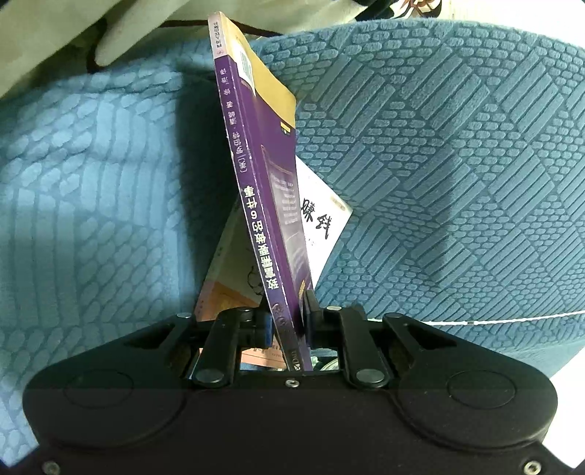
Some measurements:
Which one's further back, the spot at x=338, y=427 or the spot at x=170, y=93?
spot at x=170, y=93
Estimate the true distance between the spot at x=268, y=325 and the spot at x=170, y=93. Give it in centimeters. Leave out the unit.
15.1
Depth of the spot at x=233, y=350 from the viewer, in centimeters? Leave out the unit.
7.7
